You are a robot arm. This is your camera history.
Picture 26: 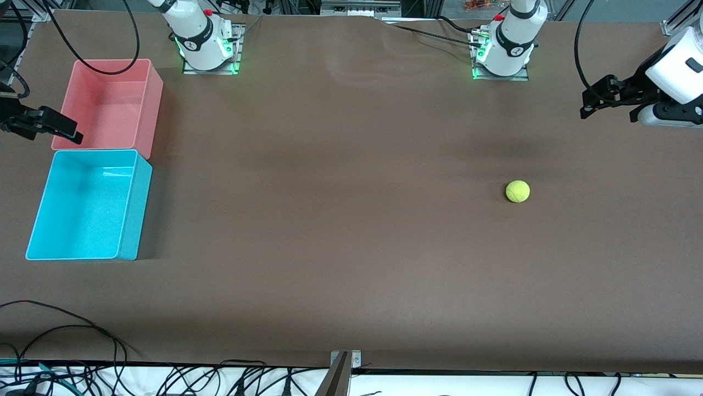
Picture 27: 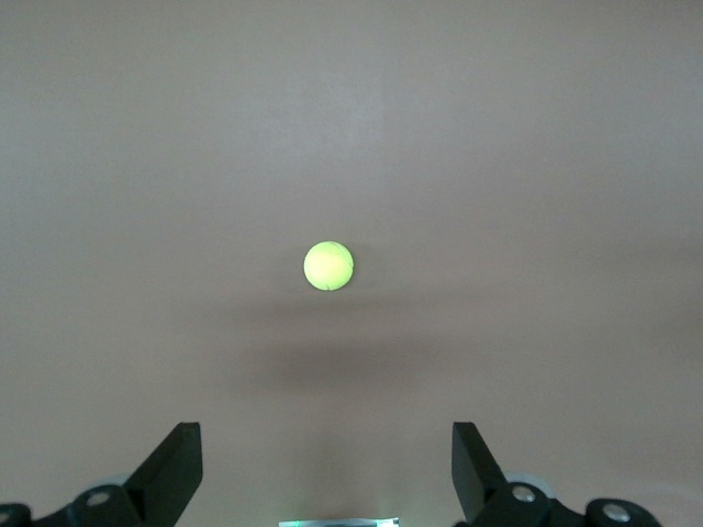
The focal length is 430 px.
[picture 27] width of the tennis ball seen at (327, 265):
6.8 cm
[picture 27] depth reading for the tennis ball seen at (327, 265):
56.1 cm
